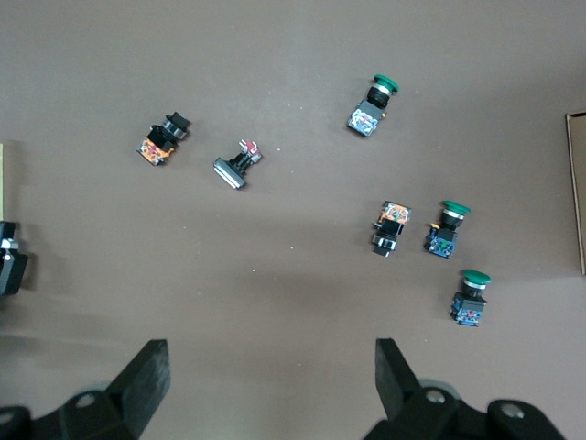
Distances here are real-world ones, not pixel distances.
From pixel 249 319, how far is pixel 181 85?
1.182 ft

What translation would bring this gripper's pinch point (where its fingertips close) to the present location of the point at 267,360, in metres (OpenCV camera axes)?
(-0.033, 0.162, 0.400)

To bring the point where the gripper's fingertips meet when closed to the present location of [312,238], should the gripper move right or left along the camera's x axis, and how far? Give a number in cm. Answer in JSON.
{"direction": "right", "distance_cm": 3.7}

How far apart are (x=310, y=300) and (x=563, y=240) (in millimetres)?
389

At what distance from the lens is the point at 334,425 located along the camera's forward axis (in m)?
0.580

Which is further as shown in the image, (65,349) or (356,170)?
(65,349)

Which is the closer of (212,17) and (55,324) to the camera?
(212,17)

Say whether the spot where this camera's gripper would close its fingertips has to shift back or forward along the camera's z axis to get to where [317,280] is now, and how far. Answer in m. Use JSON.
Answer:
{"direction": "forward", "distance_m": 0.377}

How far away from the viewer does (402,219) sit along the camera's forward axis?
49.8 centimetres

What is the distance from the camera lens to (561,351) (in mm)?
552

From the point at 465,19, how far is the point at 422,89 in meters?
0.106

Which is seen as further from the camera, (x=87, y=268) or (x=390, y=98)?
(x=87, y=268)

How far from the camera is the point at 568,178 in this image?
0.509m

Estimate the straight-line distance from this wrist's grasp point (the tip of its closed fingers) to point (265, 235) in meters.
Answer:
0.371

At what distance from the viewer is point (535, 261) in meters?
0.530

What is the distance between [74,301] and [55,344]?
0.274ft

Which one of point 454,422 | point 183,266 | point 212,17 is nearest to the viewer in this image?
point 454,422

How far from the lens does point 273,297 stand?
546 millimetres

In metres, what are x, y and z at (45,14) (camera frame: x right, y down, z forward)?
(-0.346, -0.287, 0.487)

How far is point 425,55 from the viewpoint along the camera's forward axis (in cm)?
48.7

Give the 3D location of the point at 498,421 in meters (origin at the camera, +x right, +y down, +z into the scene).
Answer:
(0.054, 0.053, 0.092)

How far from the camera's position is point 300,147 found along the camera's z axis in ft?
1.672

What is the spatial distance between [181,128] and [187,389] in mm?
411

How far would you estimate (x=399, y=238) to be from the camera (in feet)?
1.732

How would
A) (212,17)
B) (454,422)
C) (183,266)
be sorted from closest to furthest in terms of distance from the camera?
(454,422), (212,17), (183,266)

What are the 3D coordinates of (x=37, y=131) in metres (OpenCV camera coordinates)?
(-0.376, -0.131, 0.512)

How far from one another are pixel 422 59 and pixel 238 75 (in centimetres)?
25.7
